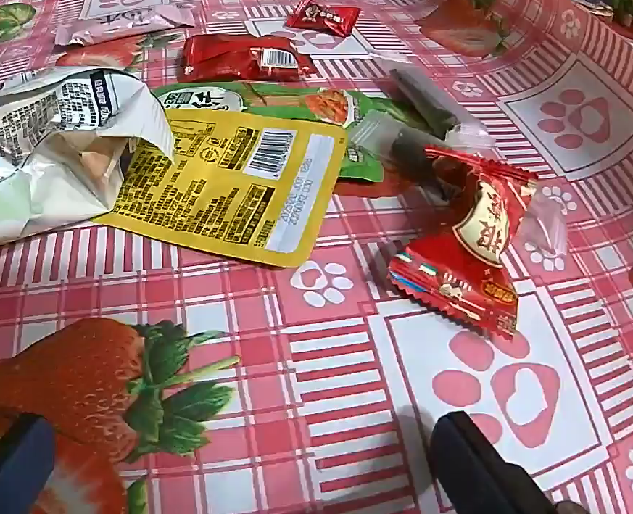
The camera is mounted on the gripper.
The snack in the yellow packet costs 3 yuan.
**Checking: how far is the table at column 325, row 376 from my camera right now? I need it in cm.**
12.0 cm

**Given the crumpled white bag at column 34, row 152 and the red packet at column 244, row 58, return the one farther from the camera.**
The red packet

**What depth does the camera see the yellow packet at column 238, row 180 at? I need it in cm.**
14.8 cm

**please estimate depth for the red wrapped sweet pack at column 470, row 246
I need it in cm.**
13.3 cm

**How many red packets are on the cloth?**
There are three red packets on the cloth.

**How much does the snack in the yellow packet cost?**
3 yuan

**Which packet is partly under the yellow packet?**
The green packet is partly under the yellow one.

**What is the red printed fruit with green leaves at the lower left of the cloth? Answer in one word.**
Strawberry

